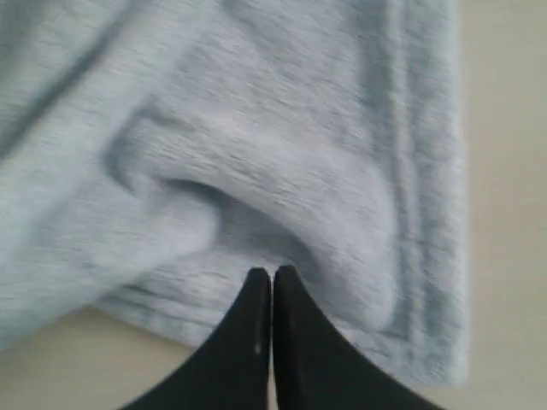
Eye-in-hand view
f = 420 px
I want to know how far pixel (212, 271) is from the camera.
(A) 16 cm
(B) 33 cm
A
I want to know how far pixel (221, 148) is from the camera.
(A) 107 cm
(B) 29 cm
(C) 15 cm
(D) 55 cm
C
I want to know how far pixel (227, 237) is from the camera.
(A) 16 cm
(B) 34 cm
A
